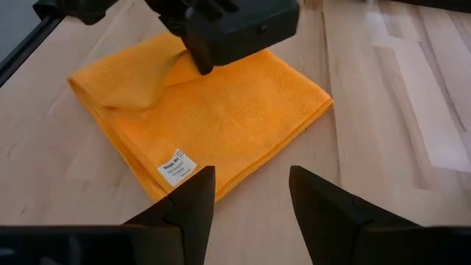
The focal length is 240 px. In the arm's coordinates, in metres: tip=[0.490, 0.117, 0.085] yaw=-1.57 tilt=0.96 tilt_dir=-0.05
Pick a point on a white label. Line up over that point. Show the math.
White label: pixel (179, 168)
Going straight down, the gripper lands at: (238, 224)
Error right in the picture ≈ -0.049 m
Error up in the picture ≈ 0.040 m
Picture right, in the arm's axes = (cos(yaw), sin(yaw)) = (cos(-1.57), sin(-1.57)) = (0.001, -1.000)
Picture up, in the arm's axes = (-sin(yaw), cos(yaw)) = (1.000, 0.001)
Move = error right · picture right + error up · picture up = -0.049 · (0.001, -1.000) + 0.040 · (1.000, 0.001) = (0.040, 0.049) m
New position = tip + move = (0.490, 0.117) + (0.040, 0.049) = (0.530, 0.166) m
Length of the move = √(0.040² + 0.049²) = 0.063 m
Lined up before moving (within 0.02 m)? 0.063 ≥ 0.02, so no
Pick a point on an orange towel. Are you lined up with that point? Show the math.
Orange towel: pixel (228, 115)
Going straight down, the gripper lands at: (238, 224)
Error right in the picture ≈ -0.009 m
Error up in the picture ≈ 0.098 m
Picture right, in the arm's axes = (cos(yaw), sin(yaw)) = (cos(-1.57), sin(-1.57)) = (0.001, -1.000)
Picture up, in the arm's axes = (-sin(yaw), cos(yaw)) = (1.000, 0.001)
Move = error right · picture right + error up · picture up = -0.009 · (0.001, -1.000) + 0.098 · (1.000, 0.001) = (0.098, 0.009) m
New position = tip + move = (0.490, 0.117) + (0.098, 0.009) = (0.588, 0.126) m
Length of the move = √(0.098² + 0.009²) = 0.098 m
Lined up (within 0.02 m)? 0.098 ≥ 0.02, so no
